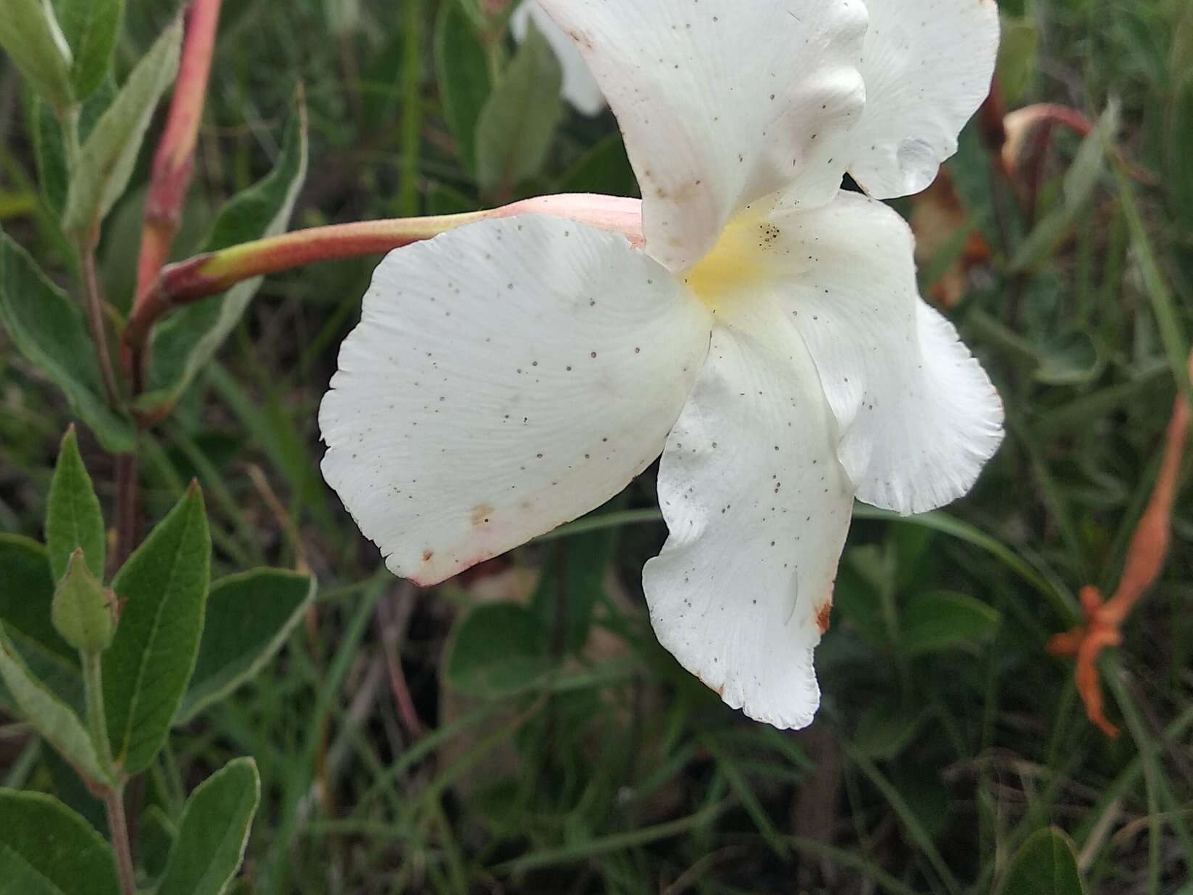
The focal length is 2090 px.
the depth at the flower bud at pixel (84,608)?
9.0 inches from the camera.

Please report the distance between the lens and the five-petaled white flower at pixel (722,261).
The camera is 9.1 inches from the five-petaled white flower at pixel (722,261).

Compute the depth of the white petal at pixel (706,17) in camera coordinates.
About 8.5 inches.

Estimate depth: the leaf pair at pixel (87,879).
The leaf pair at pixel (87,879) sits about 9.9 inches away.

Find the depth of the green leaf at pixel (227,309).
Around 10.7 inches.

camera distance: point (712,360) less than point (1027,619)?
Yes

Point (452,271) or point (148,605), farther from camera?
Farther: point (148,605)

